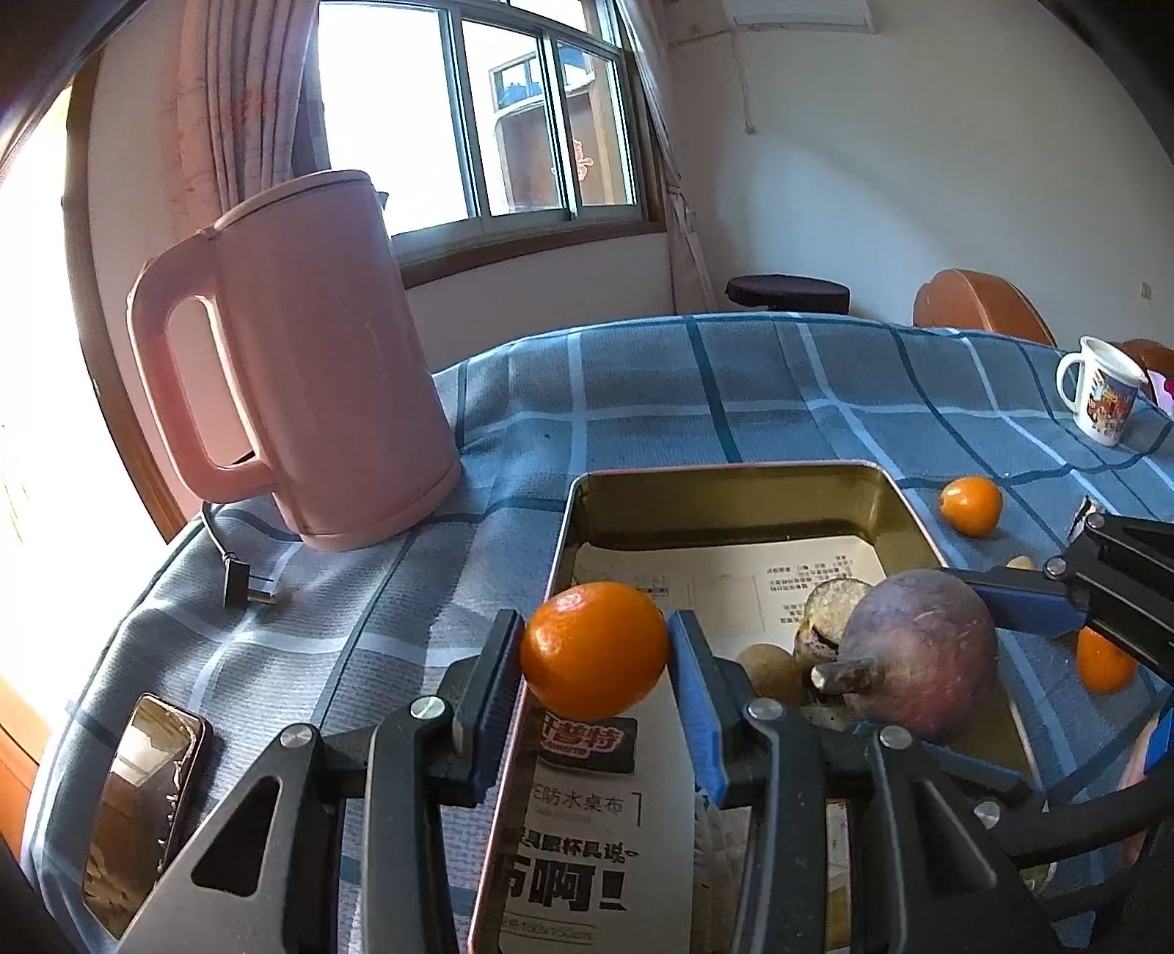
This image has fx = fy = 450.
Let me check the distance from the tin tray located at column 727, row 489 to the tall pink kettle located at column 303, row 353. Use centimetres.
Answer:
It comes to 23.5 centimetres.
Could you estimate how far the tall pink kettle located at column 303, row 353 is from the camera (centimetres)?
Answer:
That's 20.2 centimetres.
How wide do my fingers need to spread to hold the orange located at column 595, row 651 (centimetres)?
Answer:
Something like 3.8 centimetres.
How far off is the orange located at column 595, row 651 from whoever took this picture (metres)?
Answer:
0.099 metres.
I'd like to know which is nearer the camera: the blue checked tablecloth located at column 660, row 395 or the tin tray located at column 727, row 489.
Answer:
The closer one is the tin tray.
